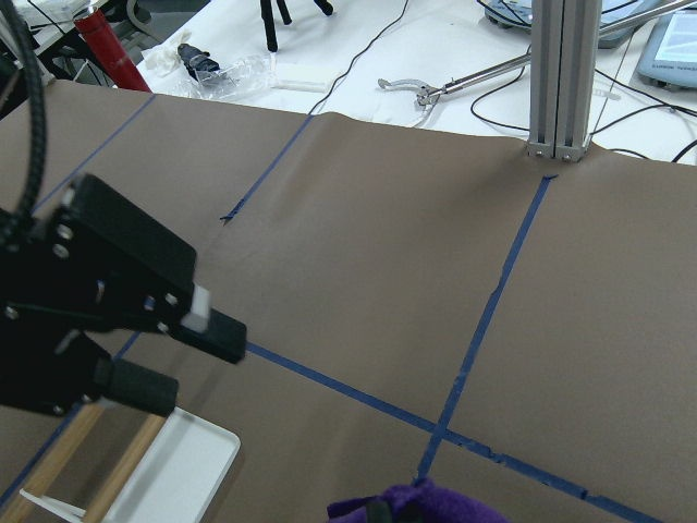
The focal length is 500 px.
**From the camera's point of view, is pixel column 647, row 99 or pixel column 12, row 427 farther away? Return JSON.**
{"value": "pixel column 647, row 99"}

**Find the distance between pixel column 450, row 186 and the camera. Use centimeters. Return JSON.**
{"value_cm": 66.5}

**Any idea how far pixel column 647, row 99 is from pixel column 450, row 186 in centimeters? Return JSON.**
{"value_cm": 41.0}

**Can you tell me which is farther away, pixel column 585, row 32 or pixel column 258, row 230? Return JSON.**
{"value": "pixel column 258, row 230"}

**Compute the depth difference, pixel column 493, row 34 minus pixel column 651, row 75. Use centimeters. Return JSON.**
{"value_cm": 22.4}

